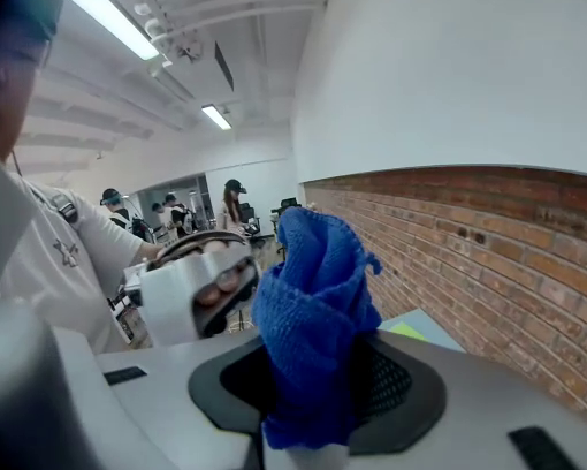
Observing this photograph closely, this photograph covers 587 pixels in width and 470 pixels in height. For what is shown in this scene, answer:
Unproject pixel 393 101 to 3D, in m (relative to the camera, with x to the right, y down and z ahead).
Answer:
(0.339, -0.488, 0.478)

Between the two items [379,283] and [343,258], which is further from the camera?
[379,283]

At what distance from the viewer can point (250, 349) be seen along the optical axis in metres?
0.071

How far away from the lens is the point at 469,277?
39.9 cm

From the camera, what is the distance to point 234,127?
378.3 centimetres

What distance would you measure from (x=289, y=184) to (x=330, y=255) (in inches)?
166.76

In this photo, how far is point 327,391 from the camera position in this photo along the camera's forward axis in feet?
0.238

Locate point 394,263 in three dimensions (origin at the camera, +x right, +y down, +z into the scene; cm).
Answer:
(57.5, 16.3, 88.9)

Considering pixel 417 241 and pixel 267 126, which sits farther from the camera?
pixel 267 126

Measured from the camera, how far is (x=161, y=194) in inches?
168.67

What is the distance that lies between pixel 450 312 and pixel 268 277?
2.597 ft

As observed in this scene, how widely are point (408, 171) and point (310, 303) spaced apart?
2.706 ft

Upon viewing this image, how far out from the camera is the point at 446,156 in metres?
0.329

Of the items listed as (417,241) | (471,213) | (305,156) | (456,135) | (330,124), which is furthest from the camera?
(305,156)

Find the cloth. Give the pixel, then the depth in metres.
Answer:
[315,317], 0.073 metres

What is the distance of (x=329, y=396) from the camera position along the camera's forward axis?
0.238 feet

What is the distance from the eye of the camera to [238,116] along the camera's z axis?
11.000 ft

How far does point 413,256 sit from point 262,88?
3253 millimetres
